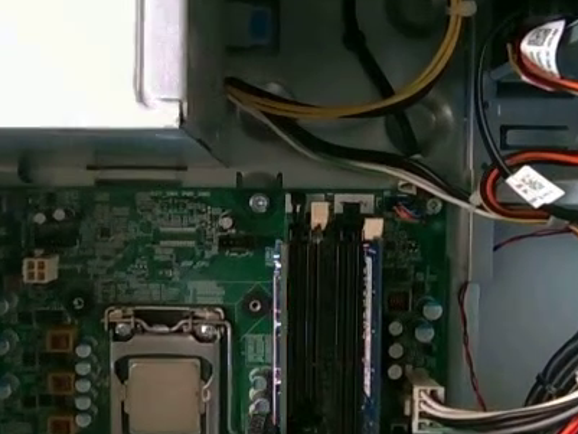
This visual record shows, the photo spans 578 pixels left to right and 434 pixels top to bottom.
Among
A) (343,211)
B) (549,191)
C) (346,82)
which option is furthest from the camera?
(346,82)

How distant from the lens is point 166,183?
0.789ft

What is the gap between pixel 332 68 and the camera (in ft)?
0.820

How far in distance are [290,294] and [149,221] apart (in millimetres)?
67

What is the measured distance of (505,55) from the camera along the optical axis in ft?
0.753

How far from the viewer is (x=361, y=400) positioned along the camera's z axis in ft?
0.760

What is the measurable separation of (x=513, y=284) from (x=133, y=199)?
0.172 m

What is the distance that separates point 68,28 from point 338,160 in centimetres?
15.5

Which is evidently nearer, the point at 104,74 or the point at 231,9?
the point at 104,74

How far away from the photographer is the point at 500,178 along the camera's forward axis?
219mm

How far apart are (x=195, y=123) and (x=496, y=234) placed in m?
0.185

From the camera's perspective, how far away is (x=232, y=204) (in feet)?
0.788

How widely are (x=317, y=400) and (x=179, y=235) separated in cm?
8.9

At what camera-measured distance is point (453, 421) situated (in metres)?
0.212

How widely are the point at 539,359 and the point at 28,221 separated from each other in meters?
0.234

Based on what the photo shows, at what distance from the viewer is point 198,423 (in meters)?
0.236

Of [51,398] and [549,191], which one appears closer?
[549,191]

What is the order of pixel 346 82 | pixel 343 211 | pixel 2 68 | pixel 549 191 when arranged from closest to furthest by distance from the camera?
pixel 2 68 < pixel 549 191 < pixel 343 211 < pixel 346 82

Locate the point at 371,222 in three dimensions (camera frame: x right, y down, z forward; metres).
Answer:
(0.031, 0.002, 0.223)

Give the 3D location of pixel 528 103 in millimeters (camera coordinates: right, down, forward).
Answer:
(101, -48, 250)

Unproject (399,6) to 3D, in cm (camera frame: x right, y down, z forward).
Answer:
(4.8, -9.1, 25.1)

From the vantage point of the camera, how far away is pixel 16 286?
0.756ft

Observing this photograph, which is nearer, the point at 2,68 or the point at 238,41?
the point at 2,68
